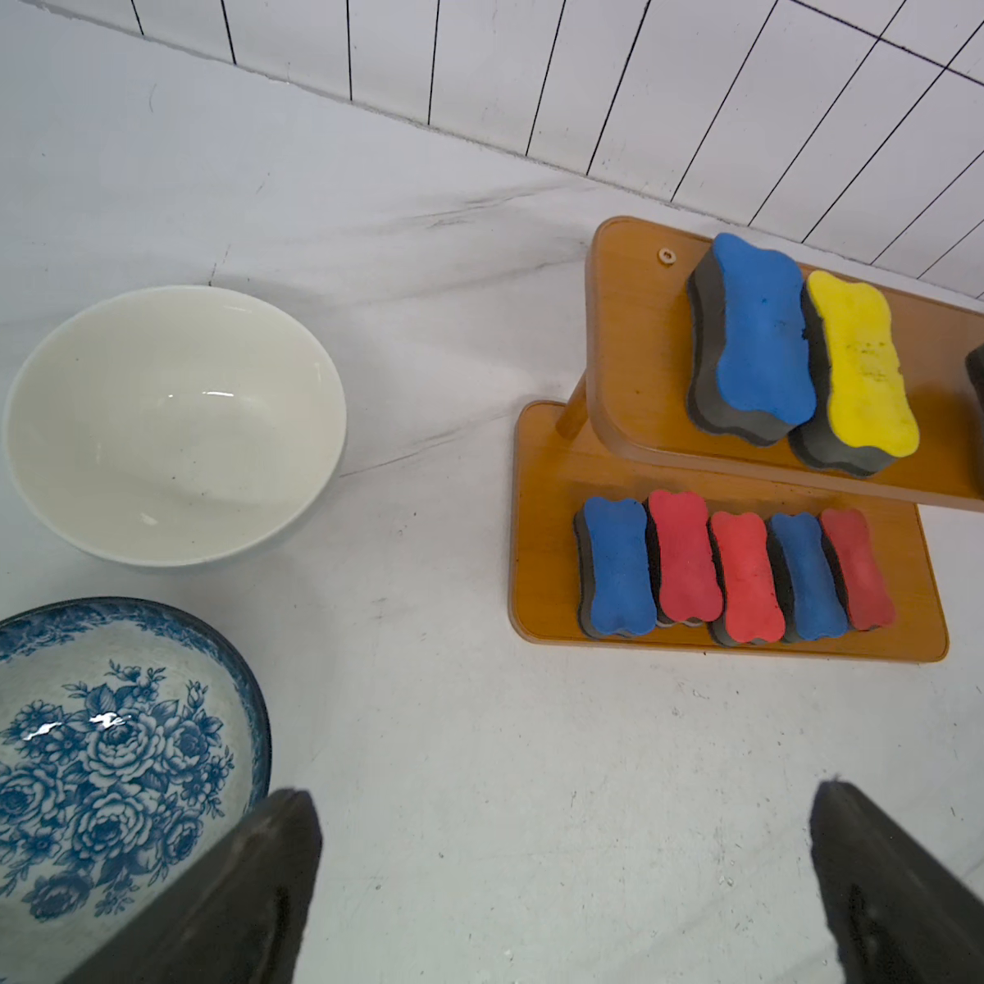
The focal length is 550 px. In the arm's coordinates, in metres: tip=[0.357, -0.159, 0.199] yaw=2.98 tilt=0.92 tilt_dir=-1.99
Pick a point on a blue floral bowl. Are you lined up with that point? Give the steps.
Blue floral bowl: at (37, 784)
Going straight down, the gripper lands at: (422, 771)
Offset right in the picture ≈ -0.145 m
Offset up in the picture ≈ -0.002 m
Picture right, in the arm's axes = (cos(yaw), sin(yaw)) = (cos(2.98), sin(2.98)) = (-0.987, 0.161)
Picture up, in the arm's axes = (-sin(yaw), cos(yaw)) = (-0.161, -0.987)
Move = offset right × picture right + offset up × picture up = -0.145 × (-0.987, 0.161) + (-0.002) × (-0.161, -0.987) = (0.143, -0.021) m
New position = tip + move = (0.357, -0.159) + (0.143, -0.021) = (0.500, -0.180) m
Length of the move = √(0.143² + (-0.021)²) = 0.145 m
Lined up (within 0.02 m)? 0.145 ≥ 0.02, so no
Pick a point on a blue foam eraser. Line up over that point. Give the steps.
Blue foam eraser: at (808, 589)
Going straight down, the gripper lands at: (422, 771)
Offset right in the picture ≈ 0.202 m
Offset up in the picture ≈ 0.087 m
Picture right, in the arm's axes = (cos(yaw), sin(yaw)) = (cos(2.98), sin(2.98)) = (-0.987, 0.161)
Picture up, in the arm's axes = (-sin(yaw), cos(yaw)) = (-0.161, -0.987)
Move = offset right × picture right + offset up × picture up = 0.202 × (-0.987, 0.161) + 0.087 × (-0.161, -0.987) = (-0.213, -0.053) m
New position = tip + move = (0.357, -0.159) + (-0.213, -0.053) = (0.144, -0.212) m
Length of the move = √((-0.213)² + (-0.053)²) = 0.219 m
Lined up before the move (within 0.02 m)? 0.219 ≥ 0.02, so no
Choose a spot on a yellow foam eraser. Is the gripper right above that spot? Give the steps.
Yellow foam eraser: at (867, 404)
Going straight down, the gripper lands at: (422, 771)
Offset right in the picture ≈ 0.119 m
Offset up in the picture ≈ 0.109 m
Picture right, in the arm's axes = (cos(yaw), sin(yaw)) = (cos(2.98), sin(2.98)) = (-0.987, 0.161)
Picture up, in the arm's axes = (-sin(yaw), cos(yaw)) = (-0.161, -0.987)
Move = offset right × picture right + offset up × picture up = 0.119 × (-0.987, 0.161) + 0.109 × (-0.161, -0.987) = (-0.135, -0.088) m
New position = tip + move = (0.357, -0.159) + (-0.135, -0.088) = (0.222, -0.247) m
Length of the move = √((-0.135)² + (-0.088)²) = 0.161 m
Lined up (within 0.02 m)? 0.161 ≥ 0.02, so no
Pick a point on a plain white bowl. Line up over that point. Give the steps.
Plain white bowl: at (173, 425)
Going straight down, the gripper lands at: (422, 771)
Offset right in the picture ≈ -0.135 m
Offset up in the picture ≈ 0.146 m
Picture right, in the arm's axes = (cos(yaw), sin(yaw)) = (cos(2.98), sin(2.98)) = (-0.987, 0.161)
Picture up, in the arm's axes = (-sin(yaw), cos(yaw)) = (-0.161, -0.987)
Move = offset right × picture right + offset up × picture up = -0.135 × (-0.987, 0.161) + 0.146 × (-0.161, -0.987) = (0.110, -0.166) m
New position = tip + move = (0.357, -0.159) + (0.110, -0.166) = (0.467, -0.325) m
Length of the move = √(0.110² + (-0.166)²) = 0.199 m
Lined up before the move (within 0.02 m)? 0.199 ≥ 0.02, so no
